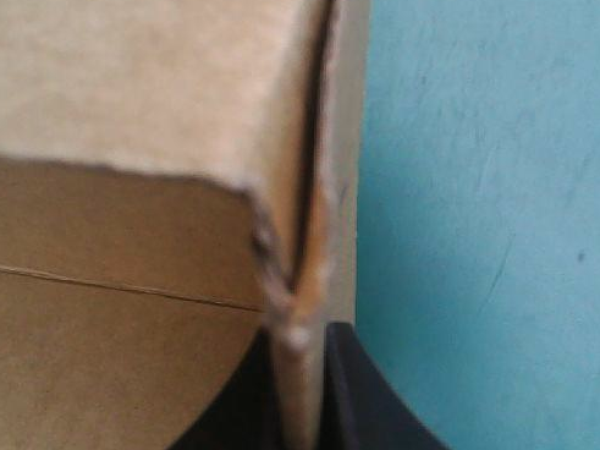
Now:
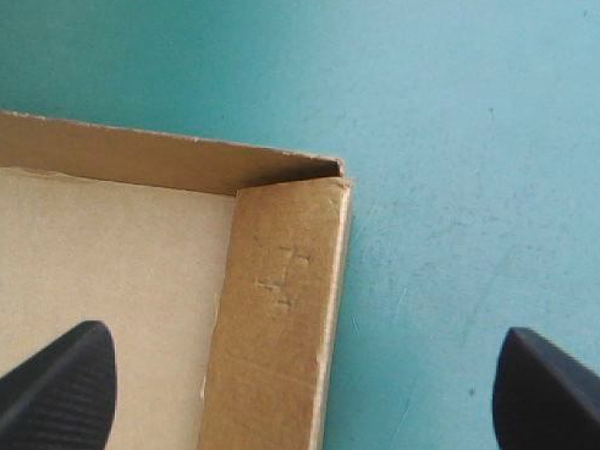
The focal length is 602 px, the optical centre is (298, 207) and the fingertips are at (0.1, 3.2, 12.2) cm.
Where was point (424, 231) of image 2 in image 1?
[520, 74]
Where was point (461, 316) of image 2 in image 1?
[567, 170]
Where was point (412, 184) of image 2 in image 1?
[503, 18]
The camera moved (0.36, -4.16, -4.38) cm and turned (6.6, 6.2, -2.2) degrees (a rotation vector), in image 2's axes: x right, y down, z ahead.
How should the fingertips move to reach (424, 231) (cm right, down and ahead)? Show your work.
In image 1: (520, 74)
Lens distortion: small
Corrected for the turn = (520, 74) rotated by (-6.6, -6.2, 2.2) degrees = (449, 155)
Shift in y = 155 - 231 = -76 px
Pixels from centre = 155 - 207 = -52 px
Depth = (focal length · move down - pixels from centre · move ahead) / shift = (602 · (-4.16) - (-52) · (-4.38)) / (-76) = (-2504.32 - 227.76) / (-76) = -2732.08 / (-76) = 35.9 cm
Right of the camera = (x - centre x) · depth / focal length = (424 - 298) · 35.9 / 602 = 7.5 cm
Down from the camera = (y - centre y) · depth / focal length = (231 - 207) · 35.9 / 602 = 1.4 cm
Offset = (right, down, depth) - fingertips = (7.5, 1.4, 35.9) - (0.1, 3.2, 12.2) = (7.4, -1.8, 23.7) cm
Between the fingers? no
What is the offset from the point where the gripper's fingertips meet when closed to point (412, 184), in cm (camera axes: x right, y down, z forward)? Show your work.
In image 1: (503, 18)
Lens distortion: small
Corrected for the turn = (503, 18) rotated by (-6.6, -6.2, 2.2) degrees = (433, 103)
Shift in y = 103 - 184 = -81 px
Pixels from centre = 103 - 207 = -104 px
Depth = (focal length · move down - pixels from centre · move ahead) / shift = (602 · (-4.16) - (-104) · (-4.38)) / (-81) = (-2504.32 - 455.52) / (-81) = -2959.84 / (-81) = 36.5 cm
Right of the camera = (x - centre x) · depth / focal length = (412 - 298) · 36.5 / 602 = 6.9 cm
Down from the camera = (y - centre y) · depth / focal length = (184 - 207) · 36.5 / 602 = -1.4 cm
Offset = (right, down, depth) - fingertips = (6.9, -1.4, 36.5) - (0.1, 3.2, 12.2) = (6.8, -4.6, 24.3) cm
Between the fingers? no
